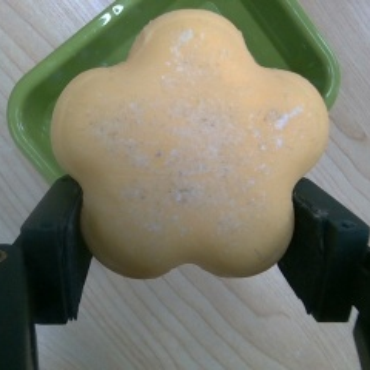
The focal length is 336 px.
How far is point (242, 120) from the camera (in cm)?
6.9
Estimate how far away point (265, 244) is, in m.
0.073
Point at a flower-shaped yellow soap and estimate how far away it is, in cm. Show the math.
Position in the image: (190, 142)
Endpoints: (104, 264), (255, 63)
Apparent size = √((255 − 104)² + (264 − 63)²) = 251 px
True size ≈ 5.6 cm
Distance = focal length × true size / apparent size = 336 × 5.6 / 251 = 7.5 cm
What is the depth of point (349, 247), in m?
0.068
